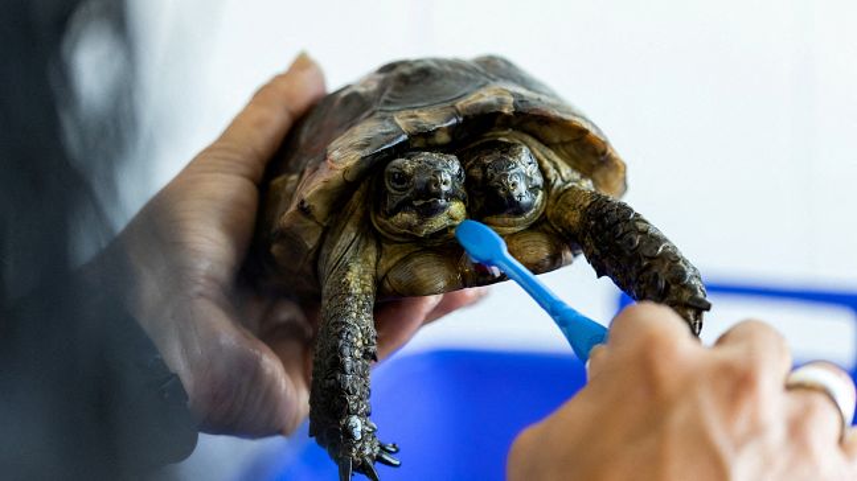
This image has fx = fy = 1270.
closest to lens, the silver ring on finger or the point at <614, 233> ... silver ring on finger
closest to lens, the blue toothbrush @ <538, 291> or the point at <553, 118> ... blue toothbrush @ <538, 291>
closest to lens, the point at <364, 180> or the point at <524, 358> ... point at <364, 180>
depth reading for the tortoise shell (mm) ... 518
